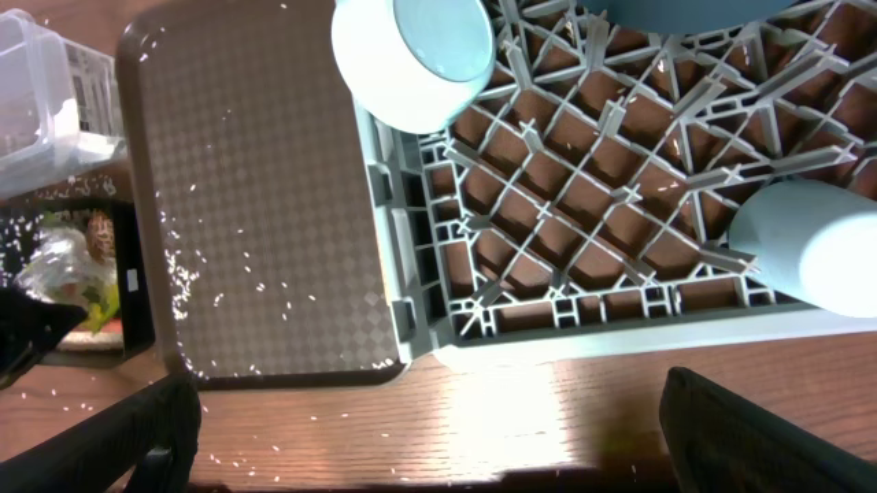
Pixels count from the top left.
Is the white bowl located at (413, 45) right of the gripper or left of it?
left
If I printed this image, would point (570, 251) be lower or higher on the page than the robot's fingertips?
higher
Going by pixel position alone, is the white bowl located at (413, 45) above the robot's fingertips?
yes
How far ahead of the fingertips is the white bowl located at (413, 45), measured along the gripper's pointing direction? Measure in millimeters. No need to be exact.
230 mm
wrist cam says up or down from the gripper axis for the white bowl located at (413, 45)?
up
